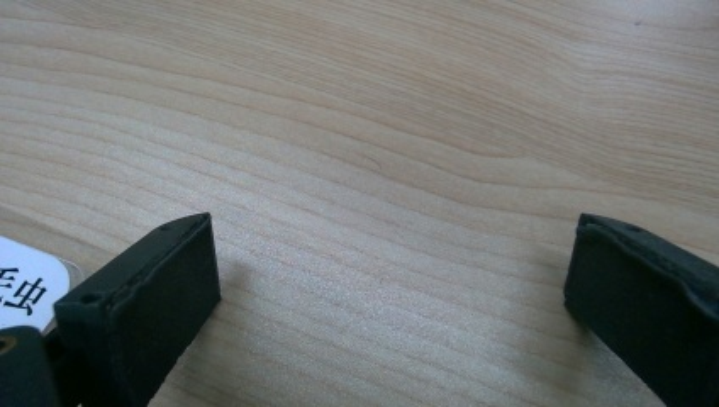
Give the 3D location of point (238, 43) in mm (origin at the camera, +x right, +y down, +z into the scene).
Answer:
(-45, -60, 139)

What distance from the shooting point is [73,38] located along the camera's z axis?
0.140 metres

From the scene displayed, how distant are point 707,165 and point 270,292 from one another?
0.449 ft

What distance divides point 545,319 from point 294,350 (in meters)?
0.064

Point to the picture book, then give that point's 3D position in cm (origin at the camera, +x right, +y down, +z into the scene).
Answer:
(26,284), at (-7.8, 1.9, 8.6)

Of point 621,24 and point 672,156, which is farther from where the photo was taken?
point 621,24

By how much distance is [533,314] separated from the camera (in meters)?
0.094

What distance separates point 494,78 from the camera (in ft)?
0.426

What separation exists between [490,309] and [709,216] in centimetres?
7.2

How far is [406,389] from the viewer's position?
0.086 metres

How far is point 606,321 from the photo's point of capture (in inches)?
2.83

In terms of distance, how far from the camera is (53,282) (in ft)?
0.284

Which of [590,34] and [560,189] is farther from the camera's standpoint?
[590,34]

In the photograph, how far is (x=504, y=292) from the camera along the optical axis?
0.096 meters

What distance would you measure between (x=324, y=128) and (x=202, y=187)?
4.2 cm

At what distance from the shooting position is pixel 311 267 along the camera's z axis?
0.327ft

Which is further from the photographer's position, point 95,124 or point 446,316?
point 95,124

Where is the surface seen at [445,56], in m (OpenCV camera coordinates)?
(0.032, -0.054, 0.135)
